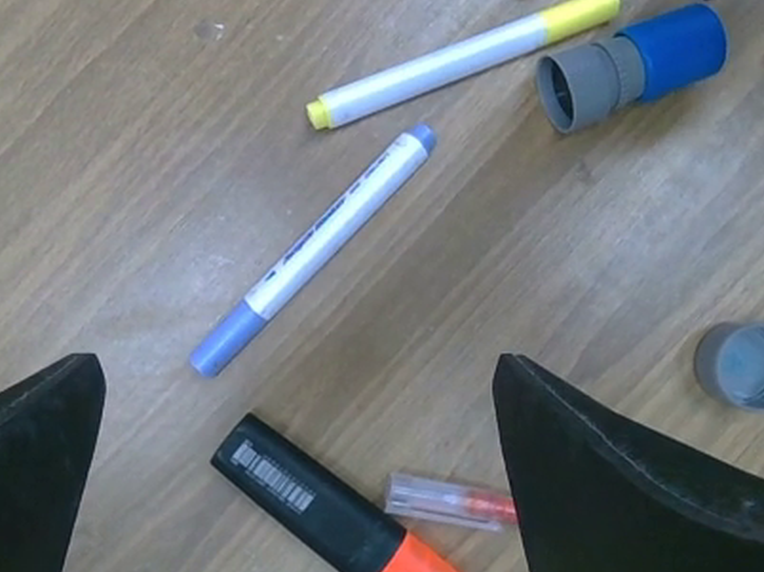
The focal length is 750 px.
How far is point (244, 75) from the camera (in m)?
0.283
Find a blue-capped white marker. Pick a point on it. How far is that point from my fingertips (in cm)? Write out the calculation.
Where the fingertips would meet: pixel (296, 373), depth ≈ 14.9 cm
Blue-capped white marker: pixel (409, 151), depth ≈ 27.3 cm
Forward = object depth − fingertip depth = 27.3 − 14.9 = 12.4 cm
Right of the fingertips ≈ 3.6 cm
Down from the fingertips ≈ -6.6 cm
Straight-line distance = √(forward² + right² + down²) = √(12.4² + 3.6² + (-6.6)²) = 14.5 cm
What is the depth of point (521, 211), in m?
0.284
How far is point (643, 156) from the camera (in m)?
0.285
